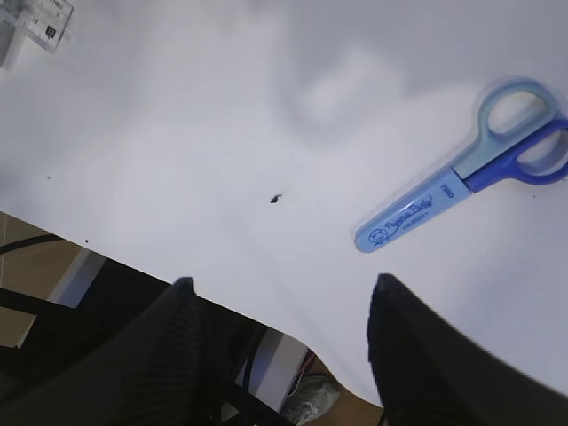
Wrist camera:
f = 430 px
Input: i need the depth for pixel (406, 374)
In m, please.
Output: 0.090 metres
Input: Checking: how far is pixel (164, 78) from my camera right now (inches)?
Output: 9.7 inches
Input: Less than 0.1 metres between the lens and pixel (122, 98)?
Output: no
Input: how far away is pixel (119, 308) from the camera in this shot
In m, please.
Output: 0.550 metres
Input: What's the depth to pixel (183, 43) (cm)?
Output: 23.6 centimetres
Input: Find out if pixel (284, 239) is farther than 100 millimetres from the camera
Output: yes
